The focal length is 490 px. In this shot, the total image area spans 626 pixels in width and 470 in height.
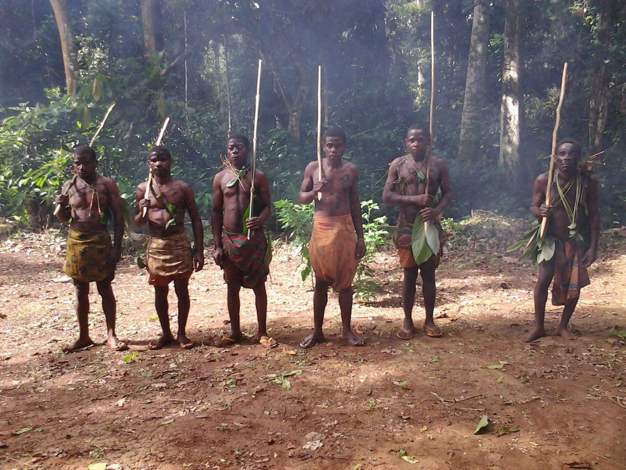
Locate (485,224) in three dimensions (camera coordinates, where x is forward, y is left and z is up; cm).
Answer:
(797, -280, 17)

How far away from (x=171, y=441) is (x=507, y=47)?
9.07 metres

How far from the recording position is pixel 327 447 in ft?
8.26

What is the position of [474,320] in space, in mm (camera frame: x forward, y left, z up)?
(4512, -1485, -785)

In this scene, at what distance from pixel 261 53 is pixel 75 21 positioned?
156 inches

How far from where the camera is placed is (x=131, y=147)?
8.87m

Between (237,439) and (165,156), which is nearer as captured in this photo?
(237,439)

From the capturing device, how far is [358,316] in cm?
478

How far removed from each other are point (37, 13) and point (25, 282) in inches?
328

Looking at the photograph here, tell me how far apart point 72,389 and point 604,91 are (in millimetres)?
8861

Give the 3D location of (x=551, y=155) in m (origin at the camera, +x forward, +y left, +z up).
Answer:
(3.84, -1.86, 0.62)

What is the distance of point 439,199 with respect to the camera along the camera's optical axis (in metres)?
3.92

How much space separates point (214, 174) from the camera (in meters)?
9.62

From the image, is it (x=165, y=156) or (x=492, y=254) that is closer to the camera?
(x=165, y=156)

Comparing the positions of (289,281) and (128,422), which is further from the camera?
(289,281)

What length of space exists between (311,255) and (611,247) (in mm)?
5373

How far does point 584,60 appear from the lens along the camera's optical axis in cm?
960

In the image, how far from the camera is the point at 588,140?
10.0 m

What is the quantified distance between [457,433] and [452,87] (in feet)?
39.1

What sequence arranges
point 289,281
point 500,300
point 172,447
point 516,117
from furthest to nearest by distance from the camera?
point 516,117
point 289,281
point 500,300
point 172,447

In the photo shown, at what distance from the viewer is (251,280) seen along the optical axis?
12.6 feet

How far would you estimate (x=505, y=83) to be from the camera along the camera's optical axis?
9.15 metres

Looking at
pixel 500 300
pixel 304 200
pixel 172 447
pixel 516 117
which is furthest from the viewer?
pixel 516 117
